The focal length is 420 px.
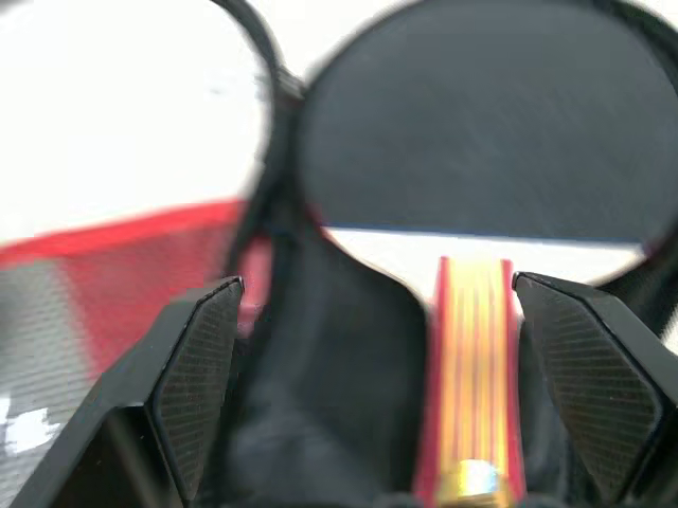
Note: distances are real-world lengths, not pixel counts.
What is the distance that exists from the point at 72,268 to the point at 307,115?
13.3 cm

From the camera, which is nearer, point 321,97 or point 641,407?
point 641,407

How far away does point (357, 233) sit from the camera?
0.172 m

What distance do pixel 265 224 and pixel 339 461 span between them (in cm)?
9.8

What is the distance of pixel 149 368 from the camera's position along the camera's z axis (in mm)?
63

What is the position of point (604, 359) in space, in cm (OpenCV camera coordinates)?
(4.5, 1.8, 7.0)

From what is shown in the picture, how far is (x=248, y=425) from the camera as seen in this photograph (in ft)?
0.474

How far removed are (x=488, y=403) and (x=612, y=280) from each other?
2.92 inches

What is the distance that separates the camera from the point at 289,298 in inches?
6.39

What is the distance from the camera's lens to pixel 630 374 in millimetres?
63

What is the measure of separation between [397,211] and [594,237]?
76mm

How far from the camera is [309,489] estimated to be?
13.1 cm

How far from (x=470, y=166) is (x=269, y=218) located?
0.091 meters

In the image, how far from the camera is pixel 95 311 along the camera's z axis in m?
0.178

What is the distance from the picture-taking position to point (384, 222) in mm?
176

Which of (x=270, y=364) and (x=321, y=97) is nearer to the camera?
(x=270, y=364)

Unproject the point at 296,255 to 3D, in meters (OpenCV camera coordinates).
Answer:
(-0.016, 0.000, 0.171)

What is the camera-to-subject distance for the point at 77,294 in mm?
184

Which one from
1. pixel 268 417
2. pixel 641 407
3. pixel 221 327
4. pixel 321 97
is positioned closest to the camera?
pixel 641 407

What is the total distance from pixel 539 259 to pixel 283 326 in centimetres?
10.0

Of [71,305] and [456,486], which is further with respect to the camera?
[71,305]

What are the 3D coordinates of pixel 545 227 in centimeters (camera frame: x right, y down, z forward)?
(8.2, -1.1, 16.1)

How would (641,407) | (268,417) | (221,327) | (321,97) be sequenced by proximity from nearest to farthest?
1. (641,407)
2. (221,327)
3. (268,417)
4. (321,97)
